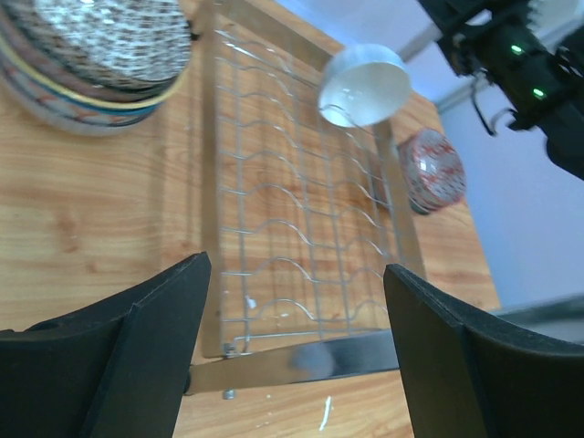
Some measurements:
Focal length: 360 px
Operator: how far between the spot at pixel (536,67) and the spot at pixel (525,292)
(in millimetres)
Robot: 553
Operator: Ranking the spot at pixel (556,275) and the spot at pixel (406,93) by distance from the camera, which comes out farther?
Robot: spot at pixel (556,275)
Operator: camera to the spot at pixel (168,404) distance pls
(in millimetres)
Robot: 107
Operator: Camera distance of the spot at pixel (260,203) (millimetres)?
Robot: 402
